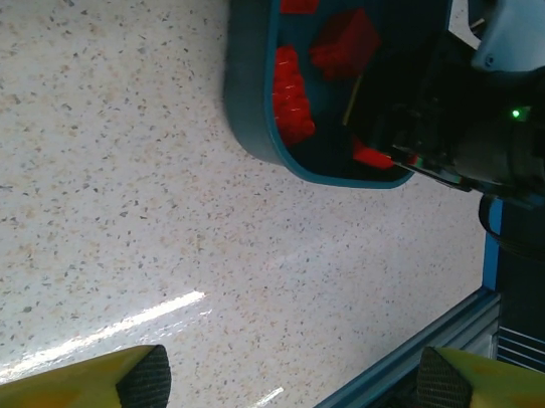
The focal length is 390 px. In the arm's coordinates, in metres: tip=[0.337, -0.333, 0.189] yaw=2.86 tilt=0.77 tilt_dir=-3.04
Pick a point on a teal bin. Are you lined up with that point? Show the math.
Teal bin: pixel (240, 92)
Going straight down, the gripper lands at: (90, 235)
Gap right in the image ≈ 0.079 m
Gap up in the image ≈ 0.079 m
Image right, in the arm's axes = (cos(yaw), sin(yaw)) = (cos(2.86), sin(2.86)) = (-0.961, 0.278)
Image up, in the arm's axes = (-sin(yaw), cos(yaw)) = (-0.278, -0.961)
Move = gap right · image right + gap up · image up = 0.079 · (-0.961, 0.278) + 0.079 · (-0.278, -0.961) = (-0.098, -0.054) m
New position = tip + move = (0.337, -0.333) + (-0.098, -0.054) = (0.239, -0.387) m
Length of the move = √((-0.098)² + (-0.054)²) = 0.112 m
Lined up (within 0.02 m)? 0.112 ≥ 0.02, so no
